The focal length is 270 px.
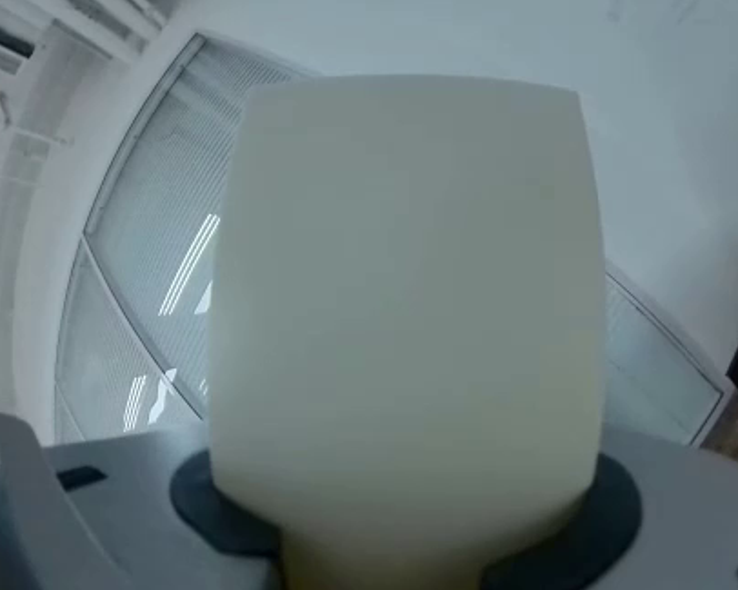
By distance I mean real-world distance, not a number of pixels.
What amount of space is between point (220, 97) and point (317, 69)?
1.226ft

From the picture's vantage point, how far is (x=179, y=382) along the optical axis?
856 millimetres

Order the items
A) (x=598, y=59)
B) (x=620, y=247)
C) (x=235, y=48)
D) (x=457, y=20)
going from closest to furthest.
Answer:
(x=598, y=59) < (x=457, y=20) < (x=620, y=247) < (x=235, y=48)

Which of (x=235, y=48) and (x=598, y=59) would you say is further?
(x=235, y=48)

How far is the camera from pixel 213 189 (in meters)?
0.765

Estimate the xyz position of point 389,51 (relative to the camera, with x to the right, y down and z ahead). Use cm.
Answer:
(3.9, -60.7, 53.3)

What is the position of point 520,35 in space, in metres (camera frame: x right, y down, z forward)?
(0.280, -0.489, 0.337)

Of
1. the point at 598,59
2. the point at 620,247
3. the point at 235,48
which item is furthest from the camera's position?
the point at 235,48

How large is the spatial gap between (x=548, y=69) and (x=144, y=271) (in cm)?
134.0

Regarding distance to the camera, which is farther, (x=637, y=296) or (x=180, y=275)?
(x=180, y=275)

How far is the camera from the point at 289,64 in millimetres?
664

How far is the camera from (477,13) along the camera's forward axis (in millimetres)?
346

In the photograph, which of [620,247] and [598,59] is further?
[620,247]

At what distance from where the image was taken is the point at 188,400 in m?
0.841

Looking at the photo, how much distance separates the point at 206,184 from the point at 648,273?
4.078ft

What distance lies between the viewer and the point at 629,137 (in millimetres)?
360

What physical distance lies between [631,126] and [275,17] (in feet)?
3.345

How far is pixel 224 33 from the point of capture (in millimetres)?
727

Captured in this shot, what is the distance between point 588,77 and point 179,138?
1.220m

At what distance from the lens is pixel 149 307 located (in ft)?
2.895

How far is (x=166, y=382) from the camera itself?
0.858 metres

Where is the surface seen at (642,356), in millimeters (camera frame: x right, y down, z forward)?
(657, 175, 486)

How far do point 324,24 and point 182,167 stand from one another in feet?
2.141
